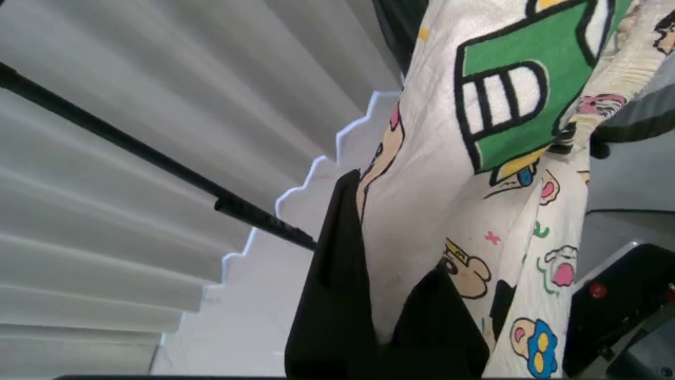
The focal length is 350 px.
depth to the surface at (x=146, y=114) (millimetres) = 1064
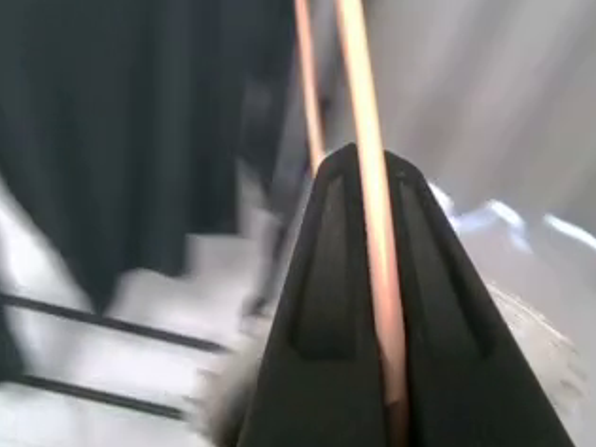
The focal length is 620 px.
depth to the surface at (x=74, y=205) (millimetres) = 704
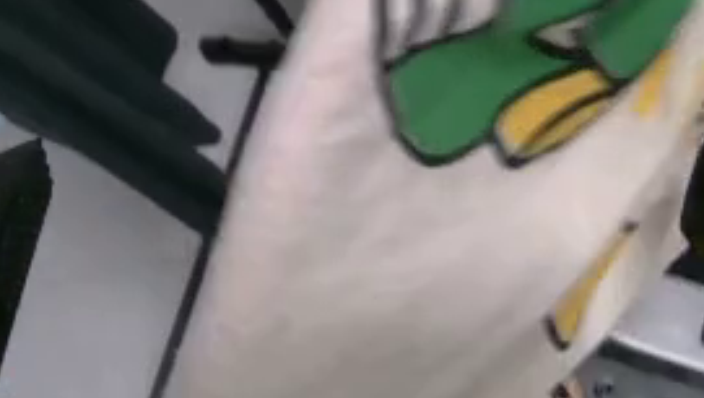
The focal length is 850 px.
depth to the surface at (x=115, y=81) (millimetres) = 752
